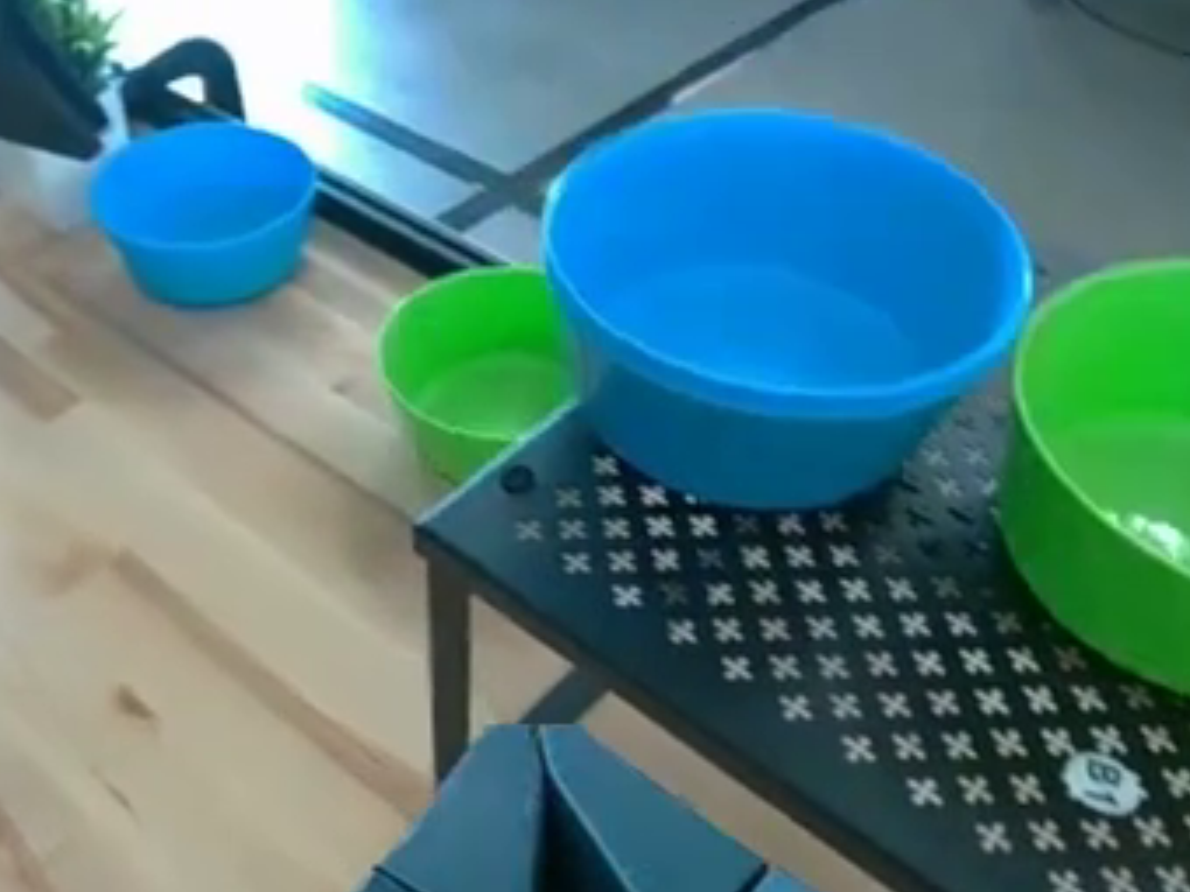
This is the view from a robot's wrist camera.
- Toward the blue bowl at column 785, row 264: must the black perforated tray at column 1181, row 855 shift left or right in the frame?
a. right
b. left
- b
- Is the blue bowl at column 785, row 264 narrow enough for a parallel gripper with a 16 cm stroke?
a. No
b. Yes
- b
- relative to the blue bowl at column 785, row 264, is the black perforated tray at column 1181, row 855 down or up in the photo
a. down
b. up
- a
